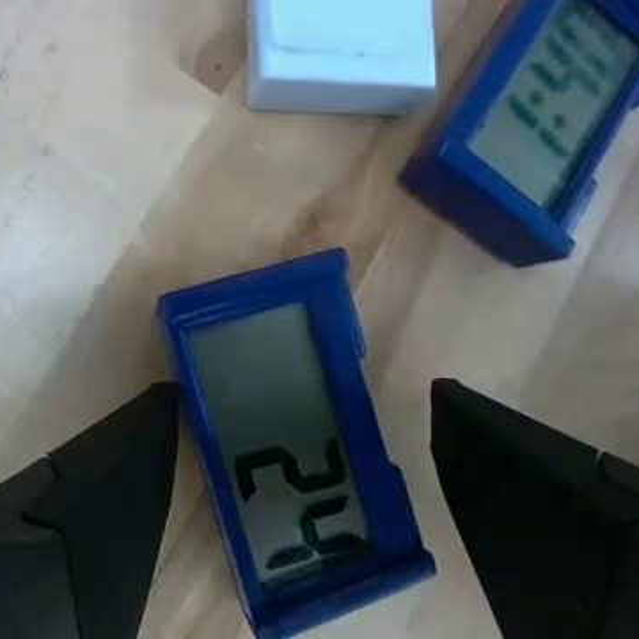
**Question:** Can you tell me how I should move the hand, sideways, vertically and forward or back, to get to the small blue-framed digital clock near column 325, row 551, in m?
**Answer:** right 0.001 metres, down 0.020 metres, back 0.013 metres

